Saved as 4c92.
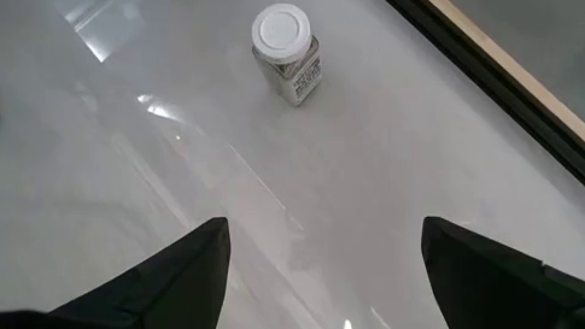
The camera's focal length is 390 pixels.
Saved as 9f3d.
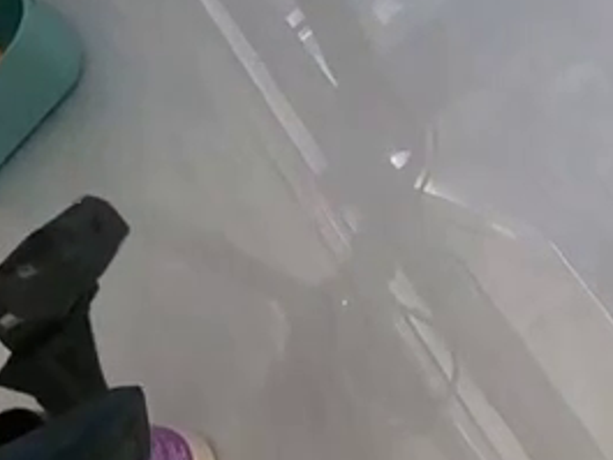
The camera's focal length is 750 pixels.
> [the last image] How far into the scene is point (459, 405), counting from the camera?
12.9 in
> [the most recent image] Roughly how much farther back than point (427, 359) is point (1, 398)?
5.2 in
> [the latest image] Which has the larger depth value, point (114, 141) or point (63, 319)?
point (114, 141)
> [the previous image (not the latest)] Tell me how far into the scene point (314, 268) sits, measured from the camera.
14.5 in
